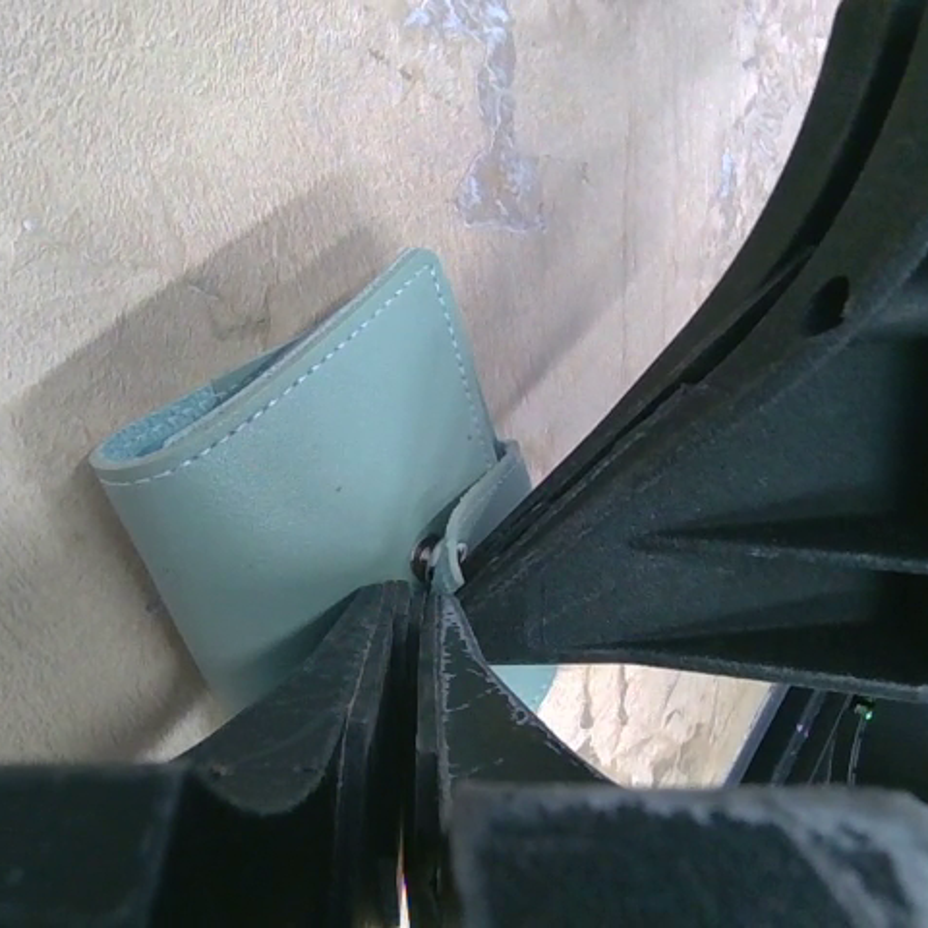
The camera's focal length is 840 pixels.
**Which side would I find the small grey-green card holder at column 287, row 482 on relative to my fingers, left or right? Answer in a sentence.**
To reach the small grey-green card holder, the hand has to go left.

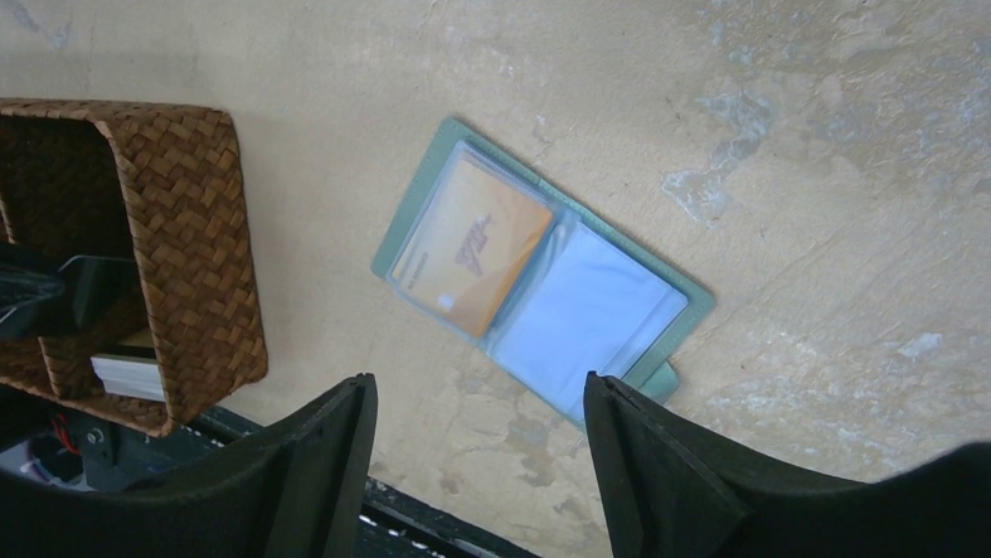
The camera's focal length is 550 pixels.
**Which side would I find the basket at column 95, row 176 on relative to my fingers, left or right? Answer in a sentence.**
To reach the basket, the hand has to go left.

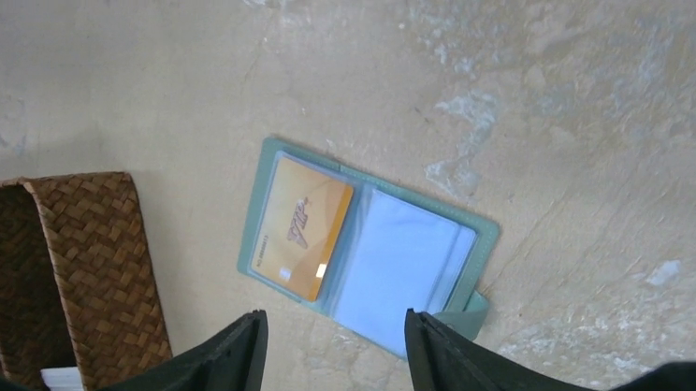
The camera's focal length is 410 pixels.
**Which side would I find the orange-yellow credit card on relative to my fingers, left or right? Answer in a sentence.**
To reach the orange-yellow credit card, the hand has to go left.

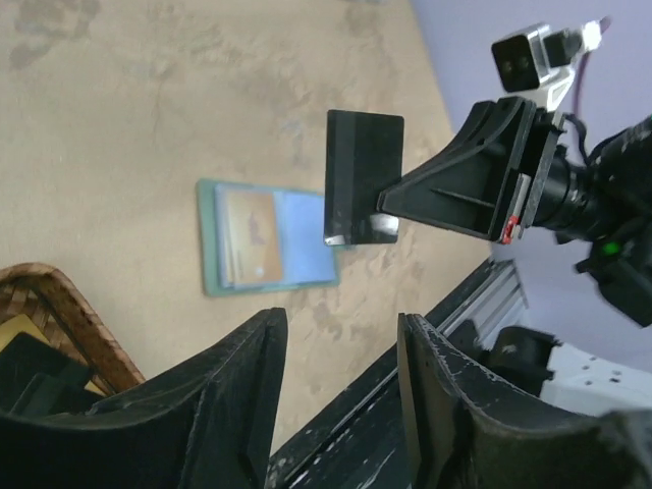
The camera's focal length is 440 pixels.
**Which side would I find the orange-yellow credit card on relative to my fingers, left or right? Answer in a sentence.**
To reach the orange-yellow credit card, the hand has to go left.

